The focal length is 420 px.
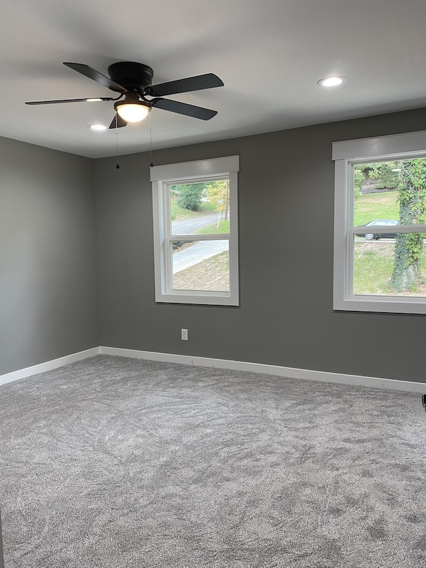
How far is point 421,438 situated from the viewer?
2816mm

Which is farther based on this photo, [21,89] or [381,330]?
[381,330]

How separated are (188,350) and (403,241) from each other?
248cm

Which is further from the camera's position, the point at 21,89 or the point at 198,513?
the point at 21,89

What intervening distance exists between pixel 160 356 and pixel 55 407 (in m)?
1.58

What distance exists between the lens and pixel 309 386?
3920 millimetres

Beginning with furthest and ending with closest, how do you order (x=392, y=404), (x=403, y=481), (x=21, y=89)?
(x=392, y=404)
(x=21, y=89)
(x=403, y=481)

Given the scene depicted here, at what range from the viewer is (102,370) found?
15.0 ft

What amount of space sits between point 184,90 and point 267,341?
2688 millimetres

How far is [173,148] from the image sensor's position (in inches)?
185

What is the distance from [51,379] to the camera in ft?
14.0

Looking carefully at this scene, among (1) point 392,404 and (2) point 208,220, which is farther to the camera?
(2) point 208,220

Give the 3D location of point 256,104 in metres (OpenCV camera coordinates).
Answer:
(0.34, -1.40, 3.30)

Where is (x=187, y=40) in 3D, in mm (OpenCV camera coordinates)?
(-136, -1288, 2252)

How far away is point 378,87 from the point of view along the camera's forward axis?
299 centimetres

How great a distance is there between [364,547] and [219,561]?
63 cm

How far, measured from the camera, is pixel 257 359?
441 cm

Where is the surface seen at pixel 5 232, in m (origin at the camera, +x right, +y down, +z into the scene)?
(-2.05, -0.51, 4.20)

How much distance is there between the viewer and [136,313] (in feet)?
16.7

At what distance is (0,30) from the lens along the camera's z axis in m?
2.09

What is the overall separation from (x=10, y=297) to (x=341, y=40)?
12.0 feet

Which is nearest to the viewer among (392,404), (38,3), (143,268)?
(38,3)

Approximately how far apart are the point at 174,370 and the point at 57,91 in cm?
283
